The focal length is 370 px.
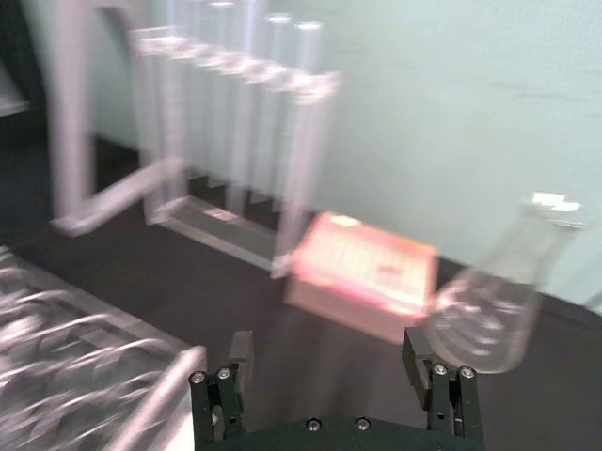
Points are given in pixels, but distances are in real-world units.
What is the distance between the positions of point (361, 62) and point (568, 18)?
287 mm

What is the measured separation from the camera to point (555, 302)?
405 millimetres

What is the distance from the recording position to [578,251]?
68.2 centimetres

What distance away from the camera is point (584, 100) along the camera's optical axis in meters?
0.542

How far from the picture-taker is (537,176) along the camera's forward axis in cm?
62.4

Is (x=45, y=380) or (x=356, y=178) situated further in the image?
(x=356, y=178)

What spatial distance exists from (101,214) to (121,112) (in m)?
0.620

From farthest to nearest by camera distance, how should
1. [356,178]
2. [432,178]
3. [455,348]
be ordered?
[356,178] → [432,178] → [455,348]

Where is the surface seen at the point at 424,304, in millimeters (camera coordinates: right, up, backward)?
(101, -64, -300)

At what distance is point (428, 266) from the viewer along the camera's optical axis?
0.335 meters

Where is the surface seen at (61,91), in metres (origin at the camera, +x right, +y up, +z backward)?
(-0.201, 0.113, -0.309)

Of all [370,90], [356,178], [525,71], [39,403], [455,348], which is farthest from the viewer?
[356,178]

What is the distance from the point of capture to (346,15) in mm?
583

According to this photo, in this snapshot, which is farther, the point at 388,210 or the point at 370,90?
the point at 388,210

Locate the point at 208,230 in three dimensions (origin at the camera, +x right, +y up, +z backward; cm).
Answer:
(-9.9, -0.5, -39.7)

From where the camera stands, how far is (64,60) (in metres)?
0.299

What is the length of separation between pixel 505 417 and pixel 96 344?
0.321 m

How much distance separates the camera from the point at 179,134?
352 mm

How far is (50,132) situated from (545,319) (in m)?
0.668

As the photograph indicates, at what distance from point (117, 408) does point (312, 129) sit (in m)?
0.240

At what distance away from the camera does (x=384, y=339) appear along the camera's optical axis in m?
0.327

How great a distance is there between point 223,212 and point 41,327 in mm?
204
